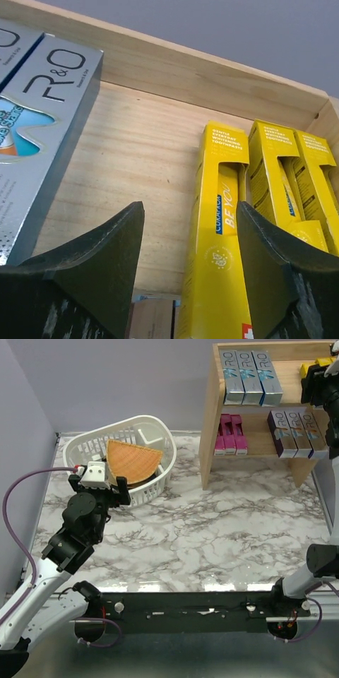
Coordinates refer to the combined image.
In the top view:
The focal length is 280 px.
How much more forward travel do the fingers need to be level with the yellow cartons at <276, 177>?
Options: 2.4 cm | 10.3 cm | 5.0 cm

5.0 cm

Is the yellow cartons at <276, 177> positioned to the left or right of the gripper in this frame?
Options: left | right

right

